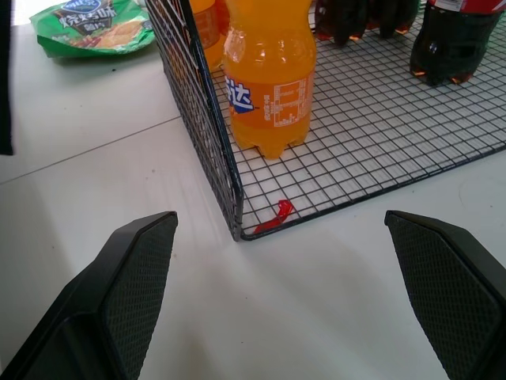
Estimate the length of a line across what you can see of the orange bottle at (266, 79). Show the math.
Actual size ≈ 5.8 cm
Edges: (225, 79), (313, 79)
Size in the image = 313 - 225 = 88 px
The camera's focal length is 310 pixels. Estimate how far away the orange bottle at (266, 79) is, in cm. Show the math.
Distance from the camera = focal length * actual size / size in the image = 310 * 5.8 / 88 = 20.4 cm
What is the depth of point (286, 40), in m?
0.183
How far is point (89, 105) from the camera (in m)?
0.308
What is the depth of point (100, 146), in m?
0.268
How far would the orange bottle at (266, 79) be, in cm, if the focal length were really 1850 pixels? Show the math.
Distance from the camera = focal length * actual size / size in the image = 1850 * 5.8 / 88 = 121.9 cm
